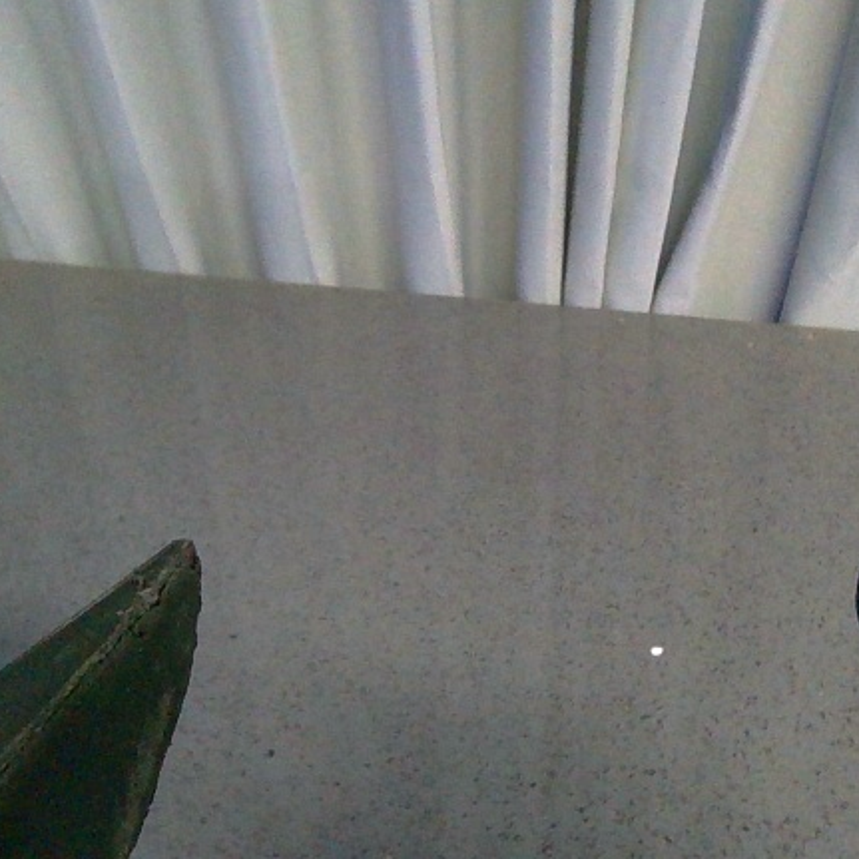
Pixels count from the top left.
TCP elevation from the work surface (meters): 0.24
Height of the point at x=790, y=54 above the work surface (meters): 0.21
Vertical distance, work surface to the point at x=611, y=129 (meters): 0.16
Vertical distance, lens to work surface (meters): 0.31
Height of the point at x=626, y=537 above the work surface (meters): 0.00
